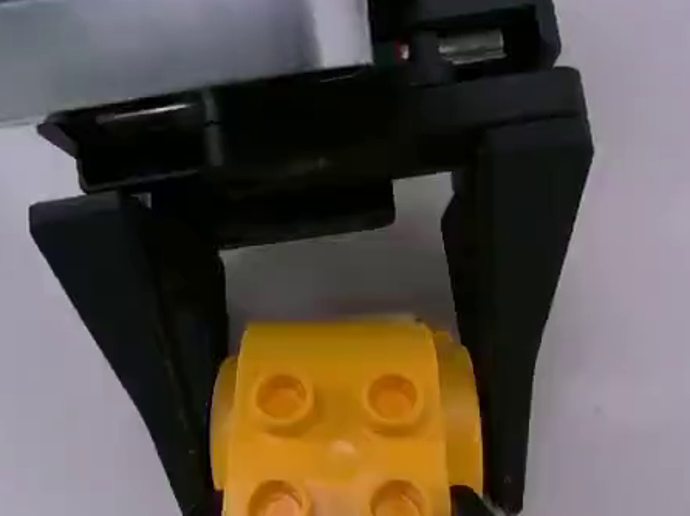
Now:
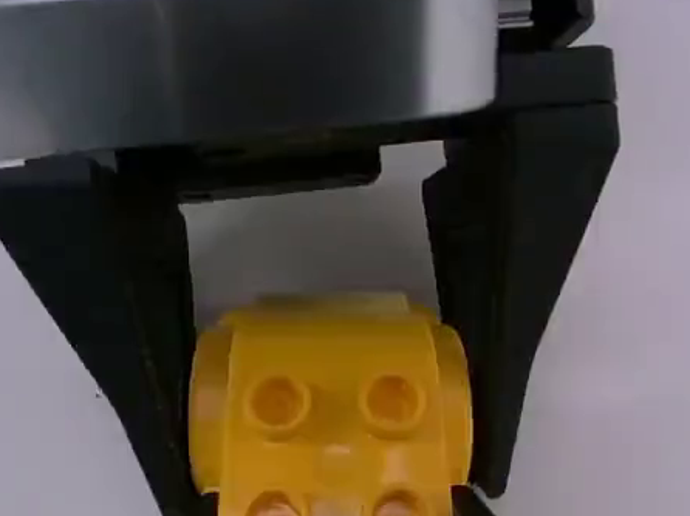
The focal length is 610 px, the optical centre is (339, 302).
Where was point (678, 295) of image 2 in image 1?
out of view
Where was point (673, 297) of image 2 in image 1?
out of view
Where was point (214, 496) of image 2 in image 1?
on the gripper
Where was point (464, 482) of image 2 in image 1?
on the gripper
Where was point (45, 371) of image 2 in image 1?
hidden
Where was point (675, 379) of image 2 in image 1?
out of view
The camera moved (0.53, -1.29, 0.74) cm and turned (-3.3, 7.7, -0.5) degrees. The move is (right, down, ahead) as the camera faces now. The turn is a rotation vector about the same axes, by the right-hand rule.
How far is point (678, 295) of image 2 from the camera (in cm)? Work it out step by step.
In image 1: out of view, so can't triangulate
Depth: about 16.5 cm
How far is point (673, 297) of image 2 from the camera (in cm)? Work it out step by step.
In image 1: out of view, so can't triangulate
Depth: about 16.4 cm
